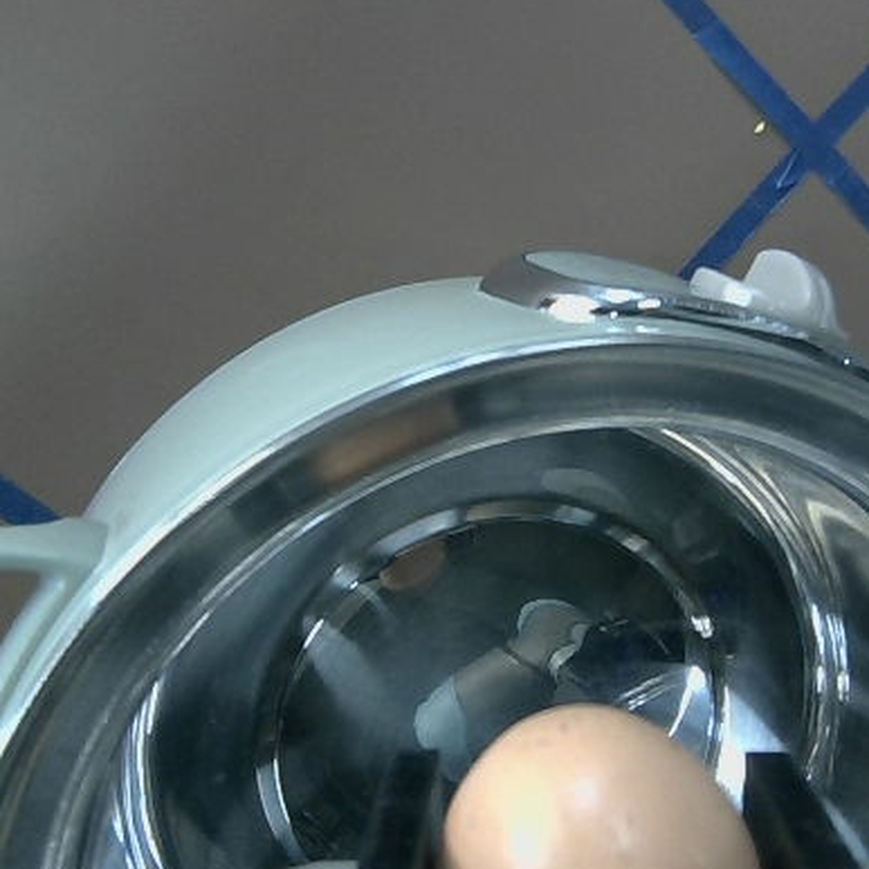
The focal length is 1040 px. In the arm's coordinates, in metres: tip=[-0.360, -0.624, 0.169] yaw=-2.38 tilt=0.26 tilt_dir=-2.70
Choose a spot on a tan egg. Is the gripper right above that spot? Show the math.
Tan egg: at (600, 856)
Where the gripper would land: (445, 579)
Offset right in the picture ≈ -0.010 m (measured parallel to the ground, though from here the point appears right of the landing spot)
Offset up in the picture ≈ 0.013 m (measured parallel to the ground, though from here the point appears below the landing spot)
Picture right, in the arm's axes = (cos(yaw), sin(yaw)) = (cos(-2.38), sin(-2.38)) = (-0.724, -0.690)
Picture up, in the arm's axes = (-sin(yaw), cos(yaw)) = (0.690, -0.724)
Move = offset right × picture right + offset up × picture up = -0.010 × (-0.724, -0.690) + 0.013 × (0.690, -0.724) = (0.016, -0.003) m
New position = tip + move = (-0.360, -0.624) + (0.016, -0.003) = (-0.344, -0.627) m
Distance to move = √(0.016² + (-0.003)²) = 0.016 m
Lined up (within 0.02 m)? 0.016 < 0.02, so yes
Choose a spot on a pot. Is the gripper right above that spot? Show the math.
Pot: at (465, 504)
Where the gripper would land: (445, 579)
Offset right in the picture ≈ 0.005 m
Offset up in the picture ≈ 0.020 m
Picture right, in the arm's axes = (cos(yaw), sin(yaw)) = (cos(-2.38), sin(-2.38)) = (-0.724, -0.690)
Picture up, in the arm's axes = (-sin(yaw), cos(yaw)) = (0.690, -0.724)
Move = offset right × picture right + offset up × picture up = 0.005 × (-0.724, -0.690) + 0.020 × (0.690, -0.724) = (0.010, -0.018) m
New position = tip + move = (-0.360, -0.624) + (0.010, -0.018) = (-0.350, -0.642) m
Distance to move = √(0.010² + (-0.018)²) = 0.021 m
Lined up (within 0.02 m)? 0.021 ≥ 0.02, so no
